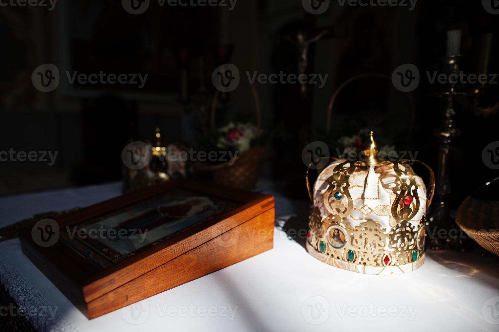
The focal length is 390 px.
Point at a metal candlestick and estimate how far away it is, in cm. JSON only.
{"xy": [444, 150], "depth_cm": 76.8}
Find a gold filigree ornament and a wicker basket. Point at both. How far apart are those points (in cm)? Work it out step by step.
Gold filigree ornament: pixel (370, 214), depth: about 63.7 cm
Wicker basket: pixel (242, 161), depth: about 109.5 cm
Difference across the image: about 23.5 cm
Depth difference = 109.5 - 63.7 = 45.8 cm
Straight-line distance = sqrt(difference across the image^2 + depth difference^2) = sqrt(23.5^2 + 45.8^2) = 51.5 cm
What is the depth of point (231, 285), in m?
0.633
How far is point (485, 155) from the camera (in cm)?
96.4
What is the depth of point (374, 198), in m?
0.637
